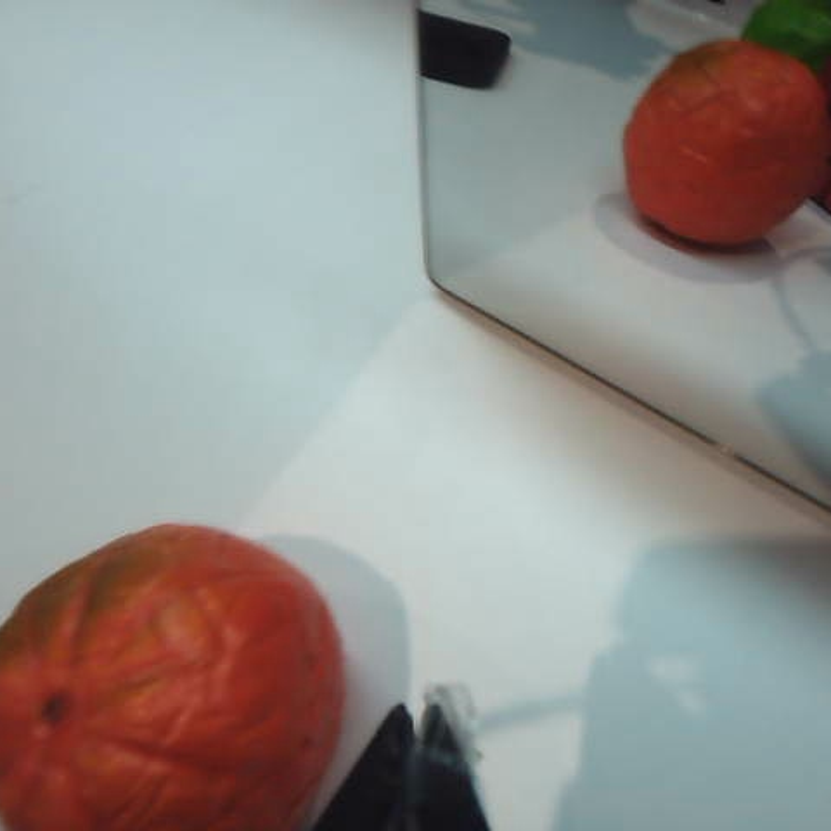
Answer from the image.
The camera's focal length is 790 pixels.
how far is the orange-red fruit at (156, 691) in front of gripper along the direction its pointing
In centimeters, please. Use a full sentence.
The forward distance from the fingertips along the gripper's pointing direction to the orange-red fruit at (156, 691) is 3.0 cm.

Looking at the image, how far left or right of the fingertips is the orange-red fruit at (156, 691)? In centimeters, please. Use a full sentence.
To line the gripper up with the orange-red fruit at (156, 691), it needs to move 5.2 cm left.

